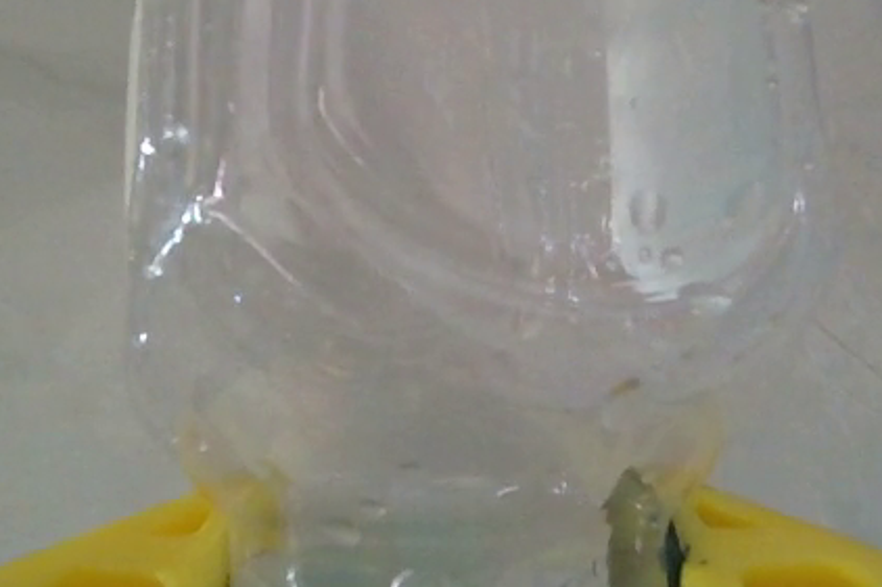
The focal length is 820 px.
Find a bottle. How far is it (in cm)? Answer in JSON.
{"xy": [473, 143], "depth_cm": 21.9}
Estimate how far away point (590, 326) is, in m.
0.198
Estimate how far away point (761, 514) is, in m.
0.081
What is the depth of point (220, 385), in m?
0.185
